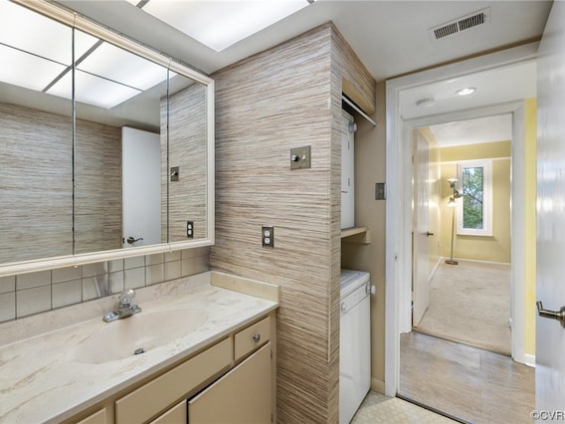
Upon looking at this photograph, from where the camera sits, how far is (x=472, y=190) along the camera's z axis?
564cm

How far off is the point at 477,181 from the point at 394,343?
5.14 m

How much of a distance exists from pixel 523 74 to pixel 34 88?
8.83 feet

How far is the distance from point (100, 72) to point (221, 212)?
35.5 inches

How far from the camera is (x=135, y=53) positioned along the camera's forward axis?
1.22 metres

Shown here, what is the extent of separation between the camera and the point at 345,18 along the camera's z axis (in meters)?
1.18

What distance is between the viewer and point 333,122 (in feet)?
4.06

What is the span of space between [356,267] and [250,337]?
1.03 metres

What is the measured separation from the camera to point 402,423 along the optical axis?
5.28ft

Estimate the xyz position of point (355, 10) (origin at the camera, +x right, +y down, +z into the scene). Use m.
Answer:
(0.31, -0.86, 1.13)

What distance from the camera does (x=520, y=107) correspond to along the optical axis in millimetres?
2233

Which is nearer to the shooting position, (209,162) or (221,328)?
(221,328)

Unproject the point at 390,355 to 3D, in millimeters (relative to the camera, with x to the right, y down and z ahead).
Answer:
(740, 996, 1843)

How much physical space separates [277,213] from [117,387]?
93 centimetres

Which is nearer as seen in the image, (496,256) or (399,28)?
(399,28)

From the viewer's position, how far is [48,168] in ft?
3.26

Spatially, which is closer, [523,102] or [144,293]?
[144,293]

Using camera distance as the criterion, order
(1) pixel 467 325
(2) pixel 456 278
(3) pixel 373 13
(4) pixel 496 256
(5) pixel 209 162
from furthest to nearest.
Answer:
(4) pixel 496 256 → (2) pixel 456 278 → (1) pixel 467 325 → (5) pixel 209 162 → (3) pixel 373 13

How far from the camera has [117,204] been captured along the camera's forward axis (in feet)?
3.98

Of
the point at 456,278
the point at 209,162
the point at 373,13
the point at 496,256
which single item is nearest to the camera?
the point at 373,13

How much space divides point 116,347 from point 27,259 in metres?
0.49

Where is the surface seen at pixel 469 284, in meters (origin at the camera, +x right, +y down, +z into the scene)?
(3.01, 1.17, 4.39)

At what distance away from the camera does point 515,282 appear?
2256 mm
